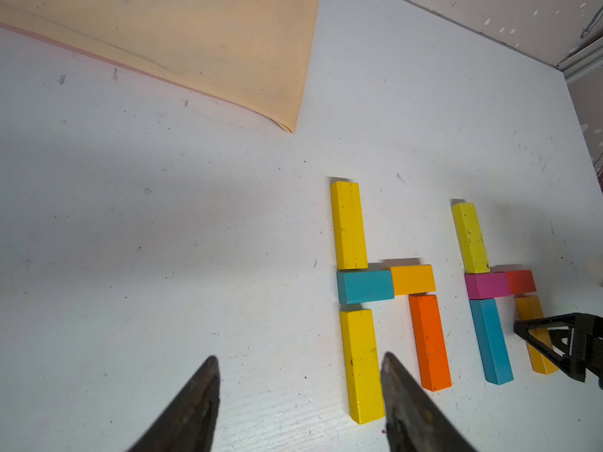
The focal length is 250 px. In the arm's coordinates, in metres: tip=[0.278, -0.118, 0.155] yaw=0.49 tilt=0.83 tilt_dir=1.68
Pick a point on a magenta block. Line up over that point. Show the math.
Magenta block: pixel (486, 284)
Where the gripper would land: (236, 329)
Gap right in the picture ≈ 0.309 m
Gap up in the picture ≈ 0.042 m
Picture right, in the arm's axes = (cos(yaw), sin(yaw)) = (cos(0.49), sin(0.49)) = (0.882, 0.471)
Picture up, in the arm's axes = (-sin(yaw), cos(yaw)) = (-0.471, 0.882)
Move = gap right × picture right + gap up × picture up = 0.309 × (0.882, 0.471) + 0.042 × (-0.471, 0.882) = (0.253, 0.183) m
New position = tip + move = (0.278, -0.118) + (0.253, 0.183) = (0.531, 0.065) m
Length of the move = √(0.253² + 0.183²) = 0.312 m
Lined up before moving (within 0.02 m)? 0.312 ≥ 0.02, so no
